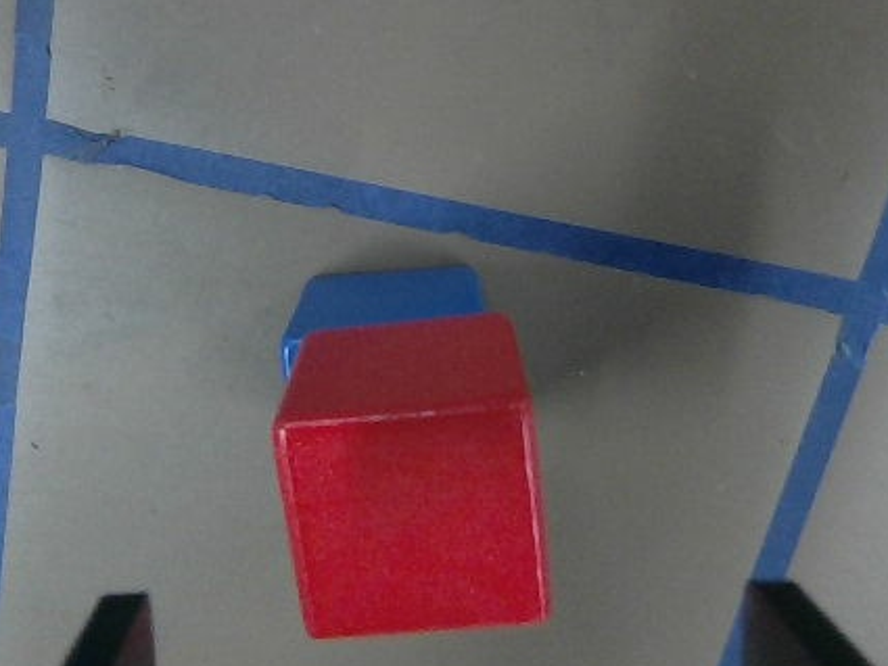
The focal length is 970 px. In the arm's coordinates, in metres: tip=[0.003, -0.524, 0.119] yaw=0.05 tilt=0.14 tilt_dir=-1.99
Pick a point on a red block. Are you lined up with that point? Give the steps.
Red block: at (404, 441)
Where the gripper would land: (442, 541)
Error right in the image ≈ -0.007 m
Error up in the image ≈ 0.020 m
Image right, in the arm's axes = (cos(yaw), sin(yaw)) = (cos(0.05), sin(0.05)) = (0.999, 0.050)
Image up, in the arm's axes = (-sin(yaw), cos(yaw)) = (-0.050, 0.999)
Move = error right × image right + error up × image up = -0.007 × (0.999, 0.050) + 0.020 × (-0.050, 0.999) = (-0.008, 0.020) m
New position = tip + move = (0.003, -0.524) + (-0.008, 0.020) = (-0.005, -0.504) m
Length of the move = √((-0.008)² + 0.020²) = 0.022 m
Lined up (within 0.02 m)? 0.022 ≥ 0.02, so no
